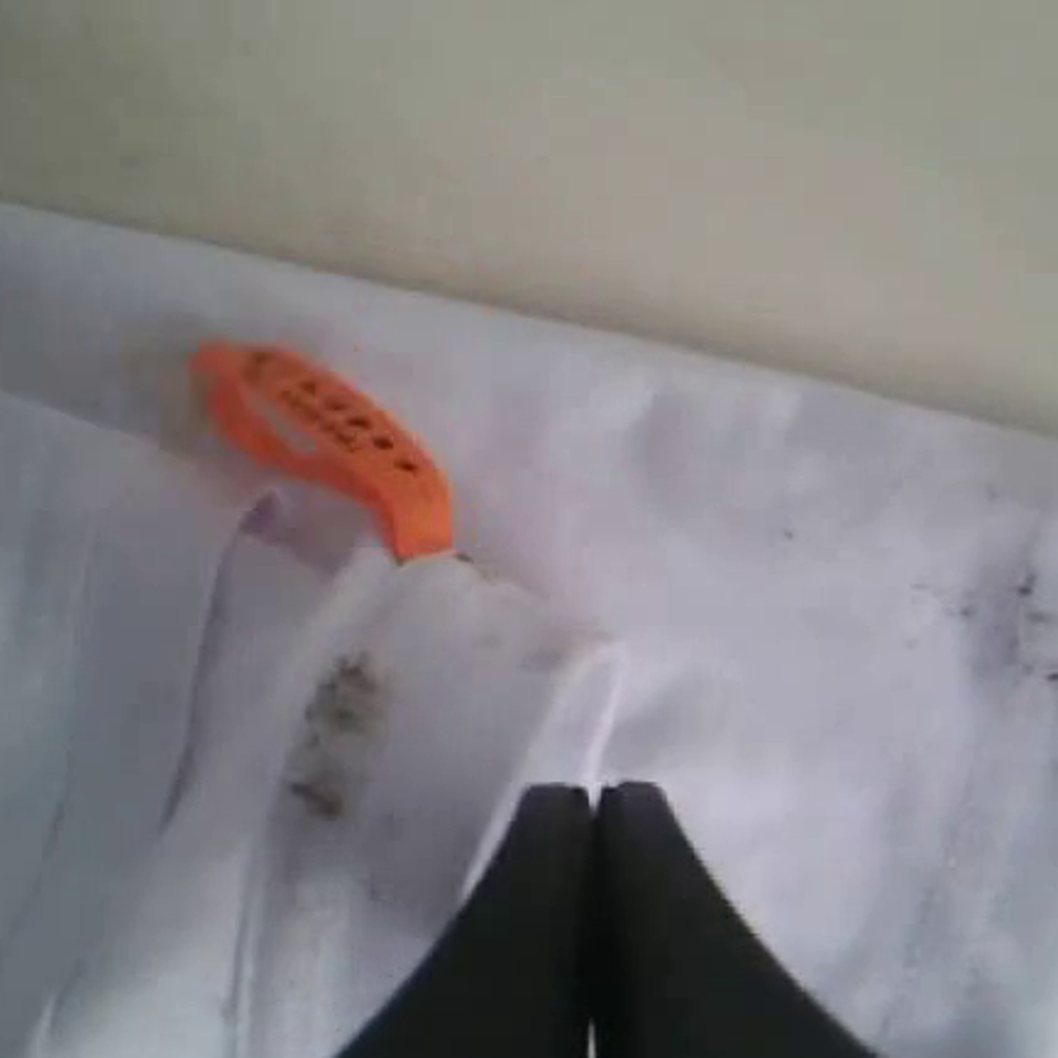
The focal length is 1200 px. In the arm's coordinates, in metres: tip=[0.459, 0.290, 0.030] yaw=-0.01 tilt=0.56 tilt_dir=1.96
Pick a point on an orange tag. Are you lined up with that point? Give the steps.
Orange tag: pixel (277, 404)
Going straight down, the gripper lands at: (668, 836)
Offset right in the picture: about -0.056 m
Offset up in the picture: about 0.059 m
Picture right, in the arm's axes = (cos(yaw), sin(yaw)) = (cos(-0.01), sin(-0.01)) = (1.000, -0.010)
Picture up, in the arm's axes = (-sin(yaw), cos(yaw)) = (0.010, 1.000)
Move = offset right * picture right + offset up * picture up = -0.056 * (1.000, -0.010) + 0.059 * (0.010, 1.000) = (-0.055, 0.060) m
New position = tip + move = (0.459, 0.290) + (-0.055, 0.060) = (0.404, 0.350) m
Length of the move = sqrt((-0.055)^2 + 0.060^2) = 0.081 m
Lined up (within 0.02 m)? 0.081 >= 0.02, so no
